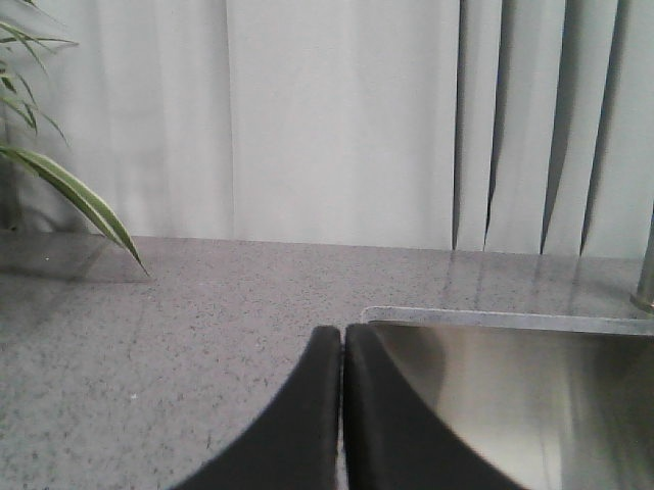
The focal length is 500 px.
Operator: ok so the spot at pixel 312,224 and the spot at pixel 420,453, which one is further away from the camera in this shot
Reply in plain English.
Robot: The spot at pixel 312,224 is further.
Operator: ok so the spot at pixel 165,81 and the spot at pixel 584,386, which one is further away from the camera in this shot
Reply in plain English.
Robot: The spot at pixel 165,81 is further.
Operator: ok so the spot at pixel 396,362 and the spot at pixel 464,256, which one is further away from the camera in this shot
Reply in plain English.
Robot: The spot at pixel 464,256 is further.
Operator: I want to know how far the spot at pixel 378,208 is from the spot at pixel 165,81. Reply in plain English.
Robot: Around 28.9 centimeters.
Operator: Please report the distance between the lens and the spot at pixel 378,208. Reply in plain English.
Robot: The depth is 61.1 centimeters.
